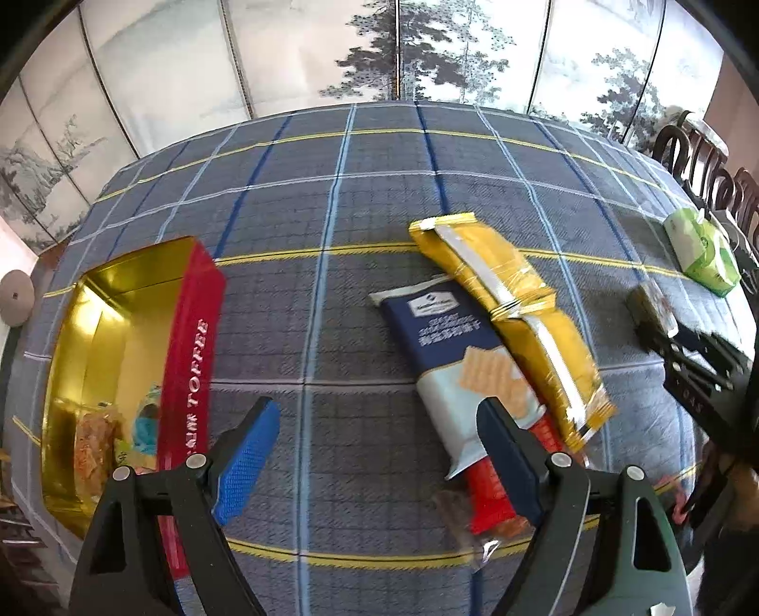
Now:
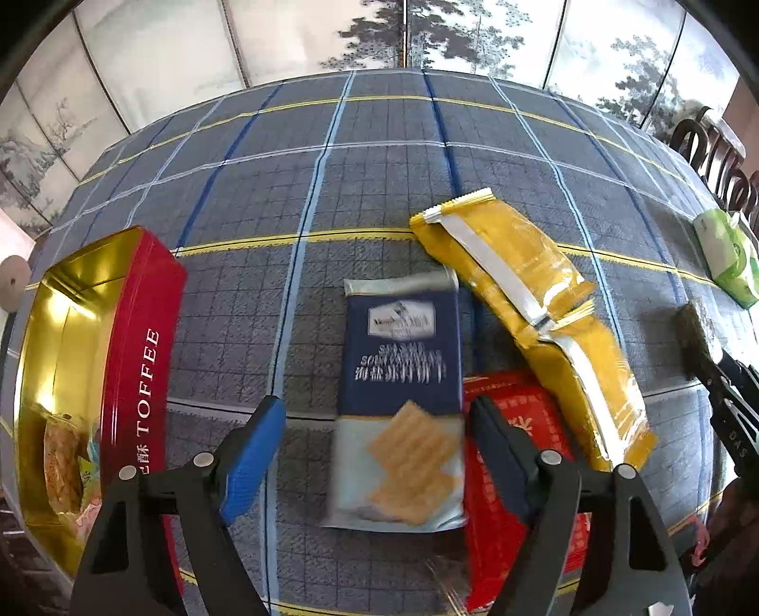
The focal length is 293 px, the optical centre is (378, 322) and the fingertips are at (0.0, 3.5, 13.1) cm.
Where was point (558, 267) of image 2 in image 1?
[524, 272]
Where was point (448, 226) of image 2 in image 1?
[440, 232]
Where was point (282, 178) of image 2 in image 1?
[302, 202]
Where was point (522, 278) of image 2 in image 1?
[497, 274]
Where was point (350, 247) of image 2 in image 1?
[364, 258]
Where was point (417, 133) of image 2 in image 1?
[413, 164]
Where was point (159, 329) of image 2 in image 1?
[207, 321]
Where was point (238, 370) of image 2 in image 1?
[278, 351]
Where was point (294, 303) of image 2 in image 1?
[322, 300]
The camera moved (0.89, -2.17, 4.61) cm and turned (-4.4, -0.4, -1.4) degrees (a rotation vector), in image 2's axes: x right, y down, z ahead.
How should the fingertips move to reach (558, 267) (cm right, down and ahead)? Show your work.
In image 1: (524, 272)
Lens distortion: too large to triangulate
Depth ≈ 14.1 cm
Right of the camera ≈ 10.2 cm
Down from the camera ≈ -3.1 cm
From the fingertips = (right, down, depth) - fingertips = (10.2, -3.1, 14.1) - (0.0, 3.5, 13.1) = (10.2, -6.6, 1.0) cm
Between the fingers? no
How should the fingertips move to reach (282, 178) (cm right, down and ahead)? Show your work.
In image 1: (302, 202)
Lens distortion: too large to triangulate
Depth ≈ 20.2 cm
Right of the camera ≈ -7.6 cm
Down from the camera ≈ -11.4 cm
From the fingertips = (right, down, depth) - fingertips = (-7.6, -11.4, 20.2) - (0.0, 3.5, 13.1) = (-7.6, -14.9, 7.1) cm
Between the fingers? no
